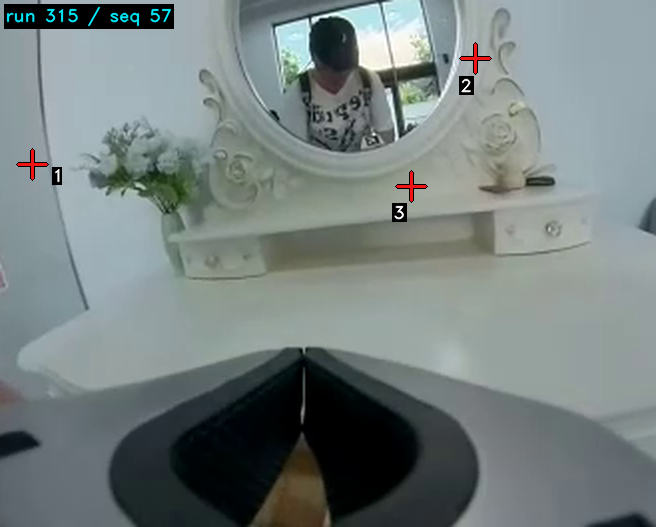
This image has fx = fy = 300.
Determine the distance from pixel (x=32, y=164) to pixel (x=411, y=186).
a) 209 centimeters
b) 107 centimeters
b)
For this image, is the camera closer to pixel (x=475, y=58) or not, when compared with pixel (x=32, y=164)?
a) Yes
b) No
a)
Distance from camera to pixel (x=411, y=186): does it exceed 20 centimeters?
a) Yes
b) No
a)
